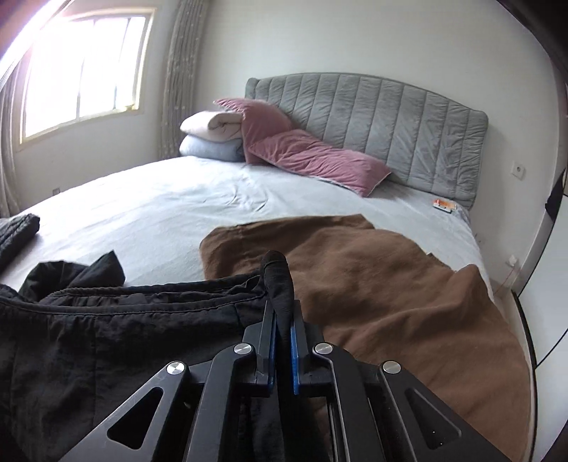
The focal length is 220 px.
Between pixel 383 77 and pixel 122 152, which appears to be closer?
pixel 383 77

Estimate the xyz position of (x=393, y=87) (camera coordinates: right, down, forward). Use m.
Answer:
(0.624, -0.935, 0.888)

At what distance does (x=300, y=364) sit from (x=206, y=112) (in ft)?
4.781

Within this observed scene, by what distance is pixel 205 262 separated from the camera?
29.4 centimetres

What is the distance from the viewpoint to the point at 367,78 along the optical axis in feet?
3.111

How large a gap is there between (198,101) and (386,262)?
244.6 cm

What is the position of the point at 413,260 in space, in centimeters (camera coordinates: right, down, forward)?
(21.5, 1.8, 32.3)

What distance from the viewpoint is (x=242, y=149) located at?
1109 mm

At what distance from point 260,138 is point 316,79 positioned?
0.616 meters

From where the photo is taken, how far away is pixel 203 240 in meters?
0.319

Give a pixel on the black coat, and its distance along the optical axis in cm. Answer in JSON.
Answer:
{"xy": [107, 320], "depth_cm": 15.3}

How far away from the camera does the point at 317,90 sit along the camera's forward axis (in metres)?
1.138

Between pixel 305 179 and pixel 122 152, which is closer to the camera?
pixel 305 179

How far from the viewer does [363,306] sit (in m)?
0.242

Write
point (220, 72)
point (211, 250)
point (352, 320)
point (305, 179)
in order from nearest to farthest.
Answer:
point (352, 320) < point (211, 250) < point (305, 179) < point (220, 72)

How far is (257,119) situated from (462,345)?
128.1 centimetres

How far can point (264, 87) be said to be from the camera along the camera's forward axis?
1.334 metres

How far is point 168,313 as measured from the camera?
0.172 m
